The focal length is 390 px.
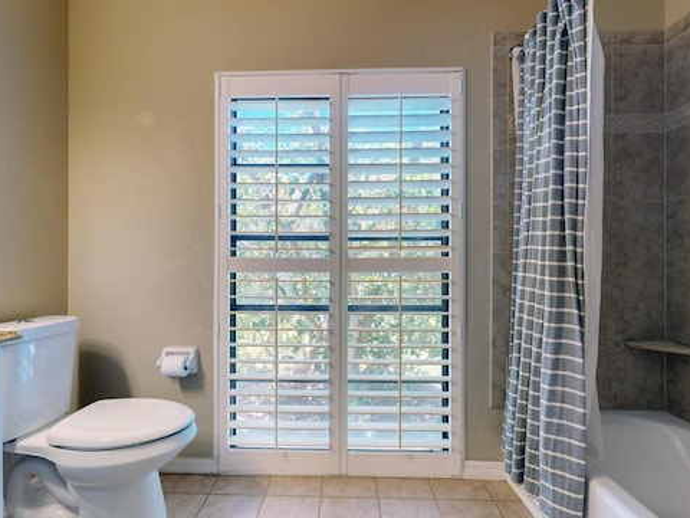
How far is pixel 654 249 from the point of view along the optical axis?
1.79m

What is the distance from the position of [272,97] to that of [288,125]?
0.17 meters

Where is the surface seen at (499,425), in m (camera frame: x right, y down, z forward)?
(0.73, 0.79, 1.86)

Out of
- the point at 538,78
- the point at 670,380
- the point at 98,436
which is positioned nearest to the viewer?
the point at 98,436

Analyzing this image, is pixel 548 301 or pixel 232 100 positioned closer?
pixel 548 301

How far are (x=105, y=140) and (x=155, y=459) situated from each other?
1.49 meters

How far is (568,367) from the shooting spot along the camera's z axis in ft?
4.19

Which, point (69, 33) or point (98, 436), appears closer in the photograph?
point (98, 436)

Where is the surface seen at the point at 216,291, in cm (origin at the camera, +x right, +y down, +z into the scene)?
(-62, 16, 187)

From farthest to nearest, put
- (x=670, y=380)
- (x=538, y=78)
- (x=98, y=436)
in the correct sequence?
(x=670, y=380) → (x=538, y=78) → (x=98, y=436)

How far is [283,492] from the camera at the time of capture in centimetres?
172

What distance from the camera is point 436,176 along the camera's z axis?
5.98ft

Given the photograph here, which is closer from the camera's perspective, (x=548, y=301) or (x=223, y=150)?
(x=548, y=301)

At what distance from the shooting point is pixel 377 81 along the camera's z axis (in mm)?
1830

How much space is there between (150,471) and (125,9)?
6.77 ft

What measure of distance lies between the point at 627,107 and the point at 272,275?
1.82 metres

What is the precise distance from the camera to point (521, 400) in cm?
150

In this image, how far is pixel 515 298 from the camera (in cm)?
163

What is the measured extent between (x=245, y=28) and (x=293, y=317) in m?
1.41

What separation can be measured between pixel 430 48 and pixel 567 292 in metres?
1.28

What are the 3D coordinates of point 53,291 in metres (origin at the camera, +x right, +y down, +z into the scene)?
(-1.37, 0.15, 1.80)

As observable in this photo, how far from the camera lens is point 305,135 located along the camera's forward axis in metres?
1.80

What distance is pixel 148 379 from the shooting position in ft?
6.18
